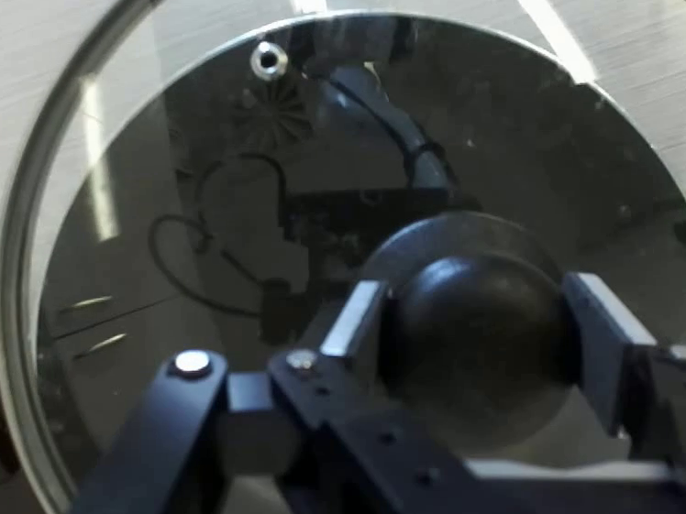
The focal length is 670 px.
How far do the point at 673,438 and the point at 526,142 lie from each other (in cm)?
12.0

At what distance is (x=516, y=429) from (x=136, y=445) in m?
0.093

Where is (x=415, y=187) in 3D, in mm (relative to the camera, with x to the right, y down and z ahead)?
(22, -21, 202)

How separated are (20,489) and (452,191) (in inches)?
11.09

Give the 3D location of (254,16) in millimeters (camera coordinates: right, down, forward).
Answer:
(-27, -75, 208)

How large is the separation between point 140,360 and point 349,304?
90 mm

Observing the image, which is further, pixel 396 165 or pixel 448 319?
pixel 396 165

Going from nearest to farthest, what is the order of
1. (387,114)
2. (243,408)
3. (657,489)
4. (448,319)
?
1. (657,489)
2. (243,408)
3. (448,319)
4. (387,114)

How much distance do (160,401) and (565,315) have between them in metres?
0.095

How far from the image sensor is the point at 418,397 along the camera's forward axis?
0.513 feet

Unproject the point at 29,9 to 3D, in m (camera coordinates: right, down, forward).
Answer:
(-0.157, -0.124, 0.336)

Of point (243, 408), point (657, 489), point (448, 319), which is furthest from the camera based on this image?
point (448, 319)

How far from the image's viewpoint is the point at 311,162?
0.201 metres

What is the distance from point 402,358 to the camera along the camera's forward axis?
157 mm

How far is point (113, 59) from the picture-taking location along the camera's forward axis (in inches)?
8.11

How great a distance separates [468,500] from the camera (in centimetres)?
8.1

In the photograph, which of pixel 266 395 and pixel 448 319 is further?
pixel 448 319

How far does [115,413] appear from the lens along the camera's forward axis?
21.3cm

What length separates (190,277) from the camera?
0.679 feet

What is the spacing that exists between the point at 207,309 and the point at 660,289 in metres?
0.139

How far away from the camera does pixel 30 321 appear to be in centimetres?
21.0

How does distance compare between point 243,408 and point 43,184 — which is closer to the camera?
point 243,408

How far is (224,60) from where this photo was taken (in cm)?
19.9
